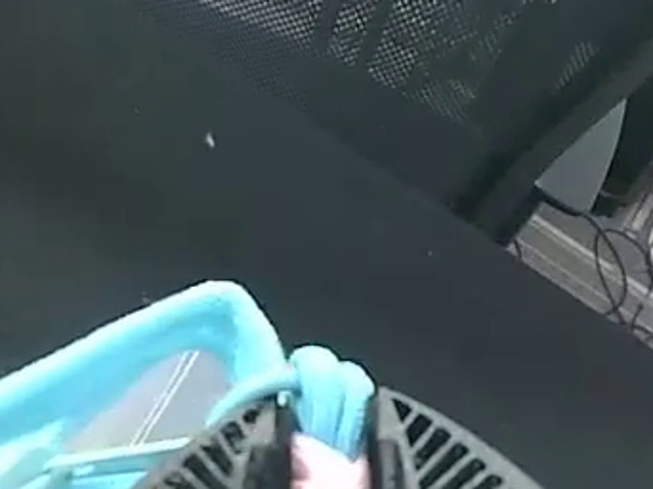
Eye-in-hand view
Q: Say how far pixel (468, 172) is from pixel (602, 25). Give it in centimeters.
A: Looks like 13.5cm.
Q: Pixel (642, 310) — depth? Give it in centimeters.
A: Estimated at 114.6cm.
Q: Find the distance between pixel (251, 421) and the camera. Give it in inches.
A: Roughly 4.9in.
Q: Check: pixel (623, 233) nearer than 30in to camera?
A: no
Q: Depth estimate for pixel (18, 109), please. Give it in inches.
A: 17.6in or so.
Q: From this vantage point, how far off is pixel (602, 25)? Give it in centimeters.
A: Looks like 42.6cm.
